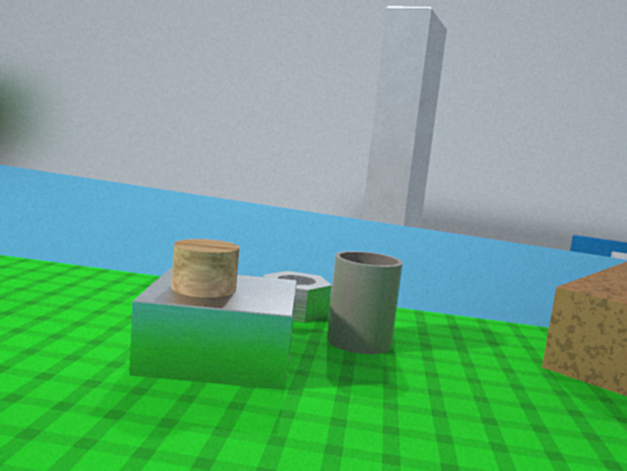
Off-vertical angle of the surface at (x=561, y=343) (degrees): 0°
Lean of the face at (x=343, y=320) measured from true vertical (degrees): 1°
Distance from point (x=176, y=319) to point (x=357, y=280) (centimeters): 9.6 cm
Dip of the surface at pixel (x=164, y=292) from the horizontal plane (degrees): 0°
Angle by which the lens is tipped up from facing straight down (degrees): 80°
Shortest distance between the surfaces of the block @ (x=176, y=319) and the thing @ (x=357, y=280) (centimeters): 2.0 cm
